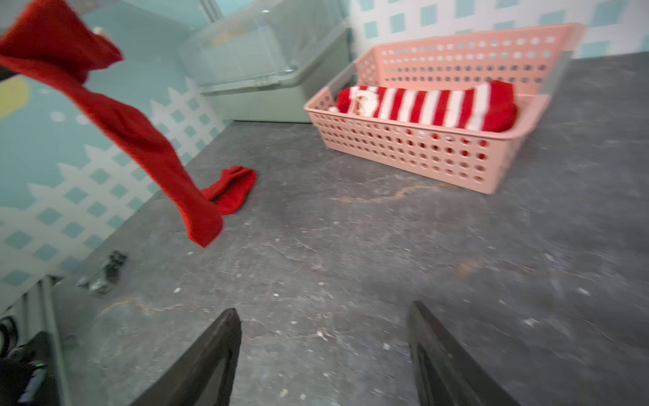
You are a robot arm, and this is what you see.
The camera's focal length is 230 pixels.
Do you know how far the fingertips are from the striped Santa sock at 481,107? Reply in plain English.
The gap between the jaw tips and the striped Santa sock at 481,107 is about 32.2 centimeters.
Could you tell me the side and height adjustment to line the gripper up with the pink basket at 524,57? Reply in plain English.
The planar move that aligns the end effector with the pink basket at 524,57 is 28.3 centimeters right and 10.9 centimeters up.
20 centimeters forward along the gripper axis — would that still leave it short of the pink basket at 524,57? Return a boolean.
True
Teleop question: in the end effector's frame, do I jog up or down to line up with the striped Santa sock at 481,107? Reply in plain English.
For pointing at the striped Santa sock at 481,107, the required vertical shift in the gripper's frame is up.
